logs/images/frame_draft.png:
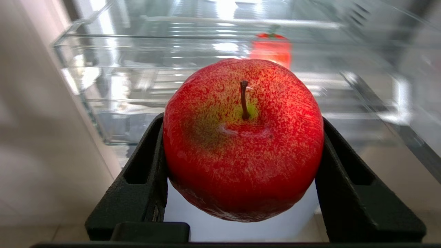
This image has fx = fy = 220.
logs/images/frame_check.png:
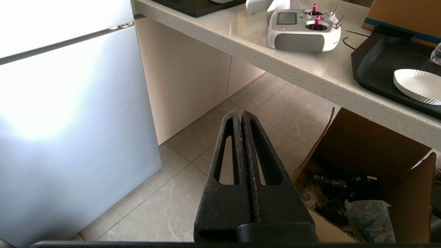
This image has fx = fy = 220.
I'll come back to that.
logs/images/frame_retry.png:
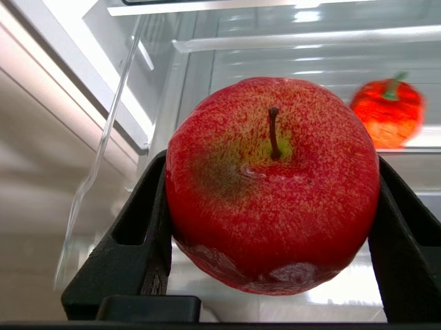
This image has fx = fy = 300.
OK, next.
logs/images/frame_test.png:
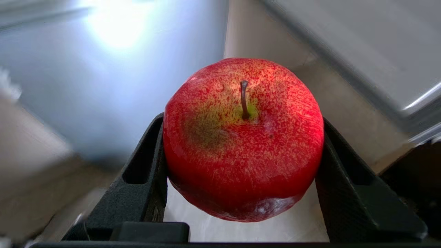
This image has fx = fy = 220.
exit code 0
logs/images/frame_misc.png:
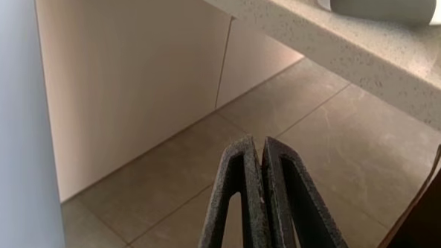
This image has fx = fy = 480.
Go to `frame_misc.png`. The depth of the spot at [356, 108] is 72.4 inches.
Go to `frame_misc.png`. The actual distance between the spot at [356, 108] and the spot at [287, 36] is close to 54.8 inches.
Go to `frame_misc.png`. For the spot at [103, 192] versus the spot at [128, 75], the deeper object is the spot at [103, 192].
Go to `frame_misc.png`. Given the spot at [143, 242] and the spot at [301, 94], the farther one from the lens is the spot at [301, 94].
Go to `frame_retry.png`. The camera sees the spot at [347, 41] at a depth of 16.5 inches.
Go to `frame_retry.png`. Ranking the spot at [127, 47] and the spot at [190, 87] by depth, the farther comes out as the spot at [190, 87].
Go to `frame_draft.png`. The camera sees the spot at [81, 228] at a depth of 39.7 inches.
